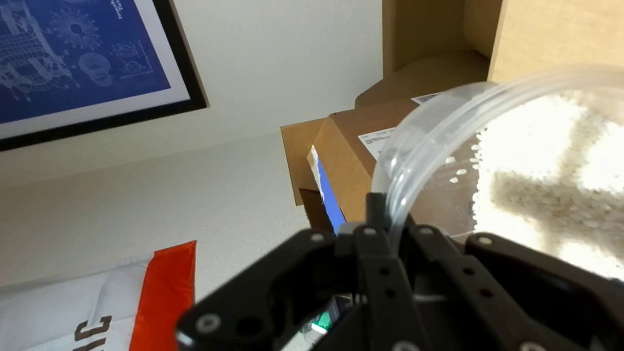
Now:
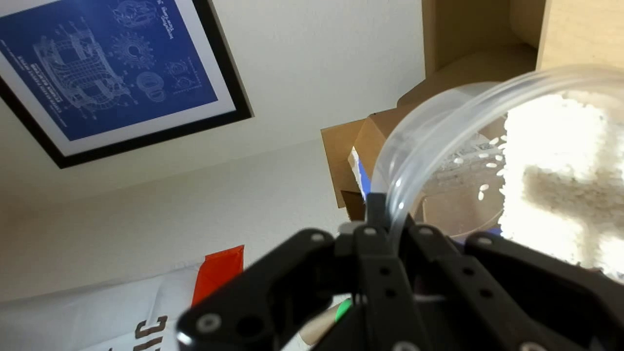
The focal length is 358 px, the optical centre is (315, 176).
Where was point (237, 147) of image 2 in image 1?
[190, 137]
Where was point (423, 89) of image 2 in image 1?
[379, 90]
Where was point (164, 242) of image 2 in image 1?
[108, 236]
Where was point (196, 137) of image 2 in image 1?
[146, 125]
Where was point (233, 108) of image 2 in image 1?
[187, 97]
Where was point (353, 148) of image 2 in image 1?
[312, 147]
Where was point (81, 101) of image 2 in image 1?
[13, 80]
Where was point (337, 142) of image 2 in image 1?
[297, 140]
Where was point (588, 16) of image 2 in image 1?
[535, 35]
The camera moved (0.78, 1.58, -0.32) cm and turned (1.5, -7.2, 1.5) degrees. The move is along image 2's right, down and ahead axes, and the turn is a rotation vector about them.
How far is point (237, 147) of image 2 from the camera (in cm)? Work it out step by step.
Match in image 1: (190, 137)
Lens distortion: small
Corrected for the turn = (190, 137) rotated by (-1.5, 7.2, -1.5) degrees = (238, 150)
Parallax in y = 150 - 147 = 3 px, too small to triangulate
Depth by eye ≈ 139.9 cm
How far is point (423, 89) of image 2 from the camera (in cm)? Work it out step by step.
Match in image 1: (379, 90)
Lens distortion: small
Corrected for the turn = (379, 90) rotated by (-1.5, 7.2, -1.5) degrees = (424, 95)
Parallax in y = 95 - 89 = 6 px, too small to triangulate
Depth by eye ≈ 107.8 cm
